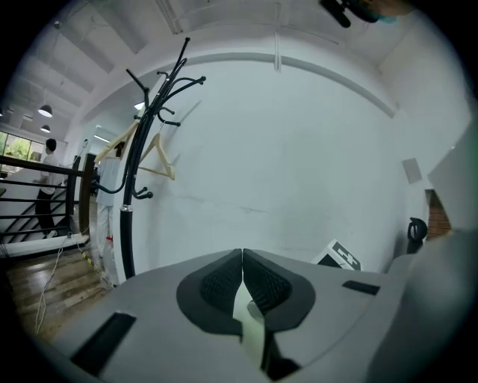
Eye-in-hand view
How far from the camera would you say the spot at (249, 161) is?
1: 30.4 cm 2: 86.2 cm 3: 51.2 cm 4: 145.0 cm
3: 51.2 cm
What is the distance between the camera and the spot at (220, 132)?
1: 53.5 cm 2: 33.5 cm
1: 53.5 cm
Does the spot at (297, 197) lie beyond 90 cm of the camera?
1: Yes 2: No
2: No
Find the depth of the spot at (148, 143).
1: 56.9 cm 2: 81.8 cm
1: 56.9 cm
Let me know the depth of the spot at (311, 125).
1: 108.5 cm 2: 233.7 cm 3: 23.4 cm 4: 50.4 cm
4: 50.4 cm
